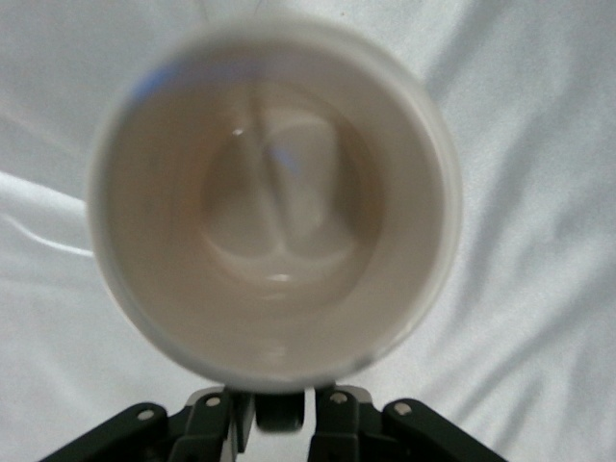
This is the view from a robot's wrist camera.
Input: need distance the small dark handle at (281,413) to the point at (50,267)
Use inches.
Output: 5.4 in
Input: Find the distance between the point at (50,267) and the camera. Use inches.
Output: 7.0 in
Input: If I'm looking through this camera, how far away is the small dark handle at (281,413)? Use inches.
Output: 4.8 in
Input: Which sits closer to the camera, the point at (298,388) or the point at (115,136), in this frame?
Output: the point at (298,388)
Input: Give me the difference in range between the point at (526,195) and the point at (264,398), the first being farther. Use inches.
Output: 2.4 in
